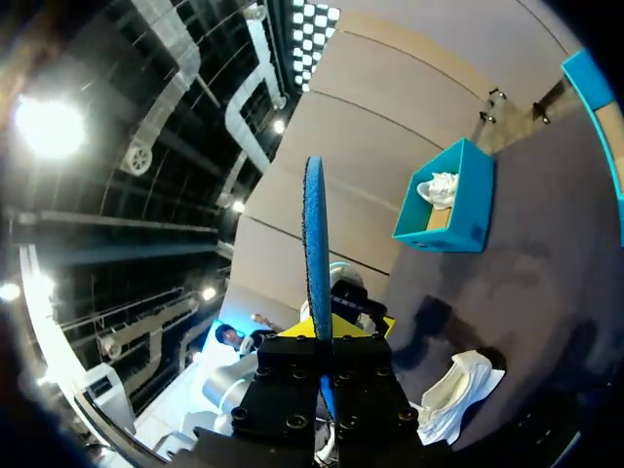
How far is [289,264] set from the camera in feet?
6.07

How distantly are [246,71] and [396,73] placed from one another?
4.06m

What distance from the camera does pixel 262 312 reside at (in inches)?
79.68

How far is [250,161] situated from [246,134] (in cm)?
96.7

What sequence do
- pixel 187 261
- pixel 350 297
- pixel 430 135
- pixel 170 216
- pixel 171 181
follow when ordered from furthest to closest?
pixel 187 261 → pixel 170 216 → pixel 171 181 → pixel 430 135 → pixel 350 297

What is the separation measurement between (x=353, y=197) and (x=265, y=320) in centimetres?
155.2

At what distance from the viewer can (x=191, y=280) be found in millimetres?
5286

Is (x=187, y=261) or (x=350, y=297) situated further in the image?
(x=187, y=261)

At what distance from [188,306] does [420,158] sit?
693.6 centimetres

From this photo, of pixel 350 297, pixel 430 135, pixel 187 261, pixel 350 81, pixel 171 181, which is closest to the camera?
pixel 350 297

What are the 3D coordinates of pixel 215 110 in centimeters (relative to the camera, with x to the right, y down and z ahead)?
(-257.2, -302.0, 359.5)

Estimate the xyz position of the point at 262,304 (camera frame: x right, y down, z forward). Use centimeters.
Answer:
(-67.3, 69.3, 204.2)

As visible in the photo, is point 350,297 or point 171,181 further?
point 171,181

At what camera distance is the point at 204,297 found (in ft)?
17.85

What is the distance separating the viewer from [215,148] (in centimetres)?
437.9

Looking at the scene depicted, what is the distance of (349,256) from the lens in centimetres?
177.9

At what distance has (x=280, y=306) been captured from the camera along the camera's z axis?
6.776 ft

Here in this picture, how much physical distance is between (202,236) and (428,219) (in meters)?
6.03

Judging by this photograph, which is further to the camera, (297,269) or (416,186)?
(297,269)

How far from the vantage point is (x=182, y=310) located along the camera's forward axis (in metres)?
4.97

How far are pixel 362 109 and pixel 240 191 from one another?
198.98 inches

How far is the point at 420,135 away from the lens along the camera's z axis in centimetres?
171.4

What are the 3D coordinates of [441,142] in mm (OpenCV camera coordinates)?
(1184, -996, 1699)
